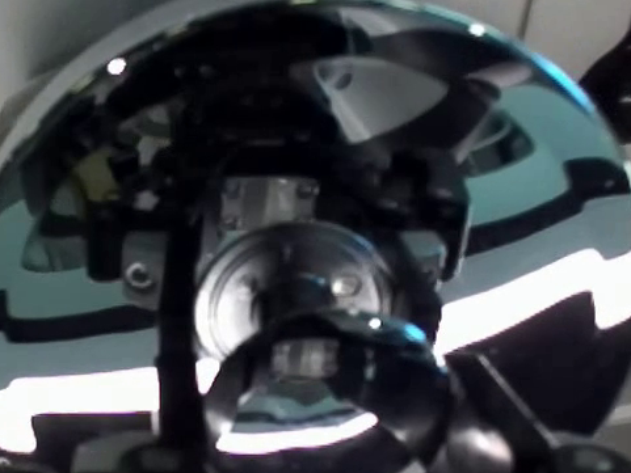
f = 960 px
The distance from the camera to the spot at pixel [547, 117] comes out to 7.1 inches.
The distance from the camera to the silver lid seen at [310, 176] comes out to 6.8 inches.
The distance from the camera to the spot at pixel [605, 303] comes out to 7.8 inches.
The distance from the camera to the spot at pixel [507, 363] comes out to 7.8 inches.
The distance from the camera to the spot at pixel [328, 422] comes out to 7.1 inches.
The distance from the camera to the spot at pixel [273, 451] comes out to 7.2 inches.
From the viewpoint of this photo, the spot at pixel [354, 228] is 6.9 inches away.
